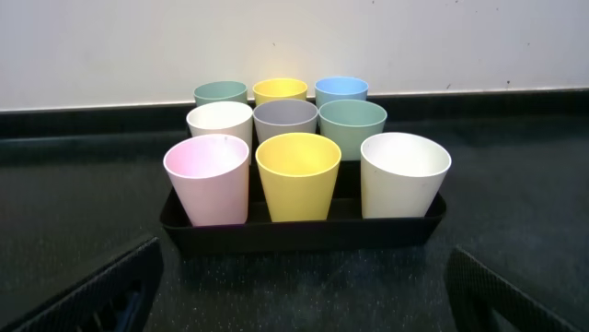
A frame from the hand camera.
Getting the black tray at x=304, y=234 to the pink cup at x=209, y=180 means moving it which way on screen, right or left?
left
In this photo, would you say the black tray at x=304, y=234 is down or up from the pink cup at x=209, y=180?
down
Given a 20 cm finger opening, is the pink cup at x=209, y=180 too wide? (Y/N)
N
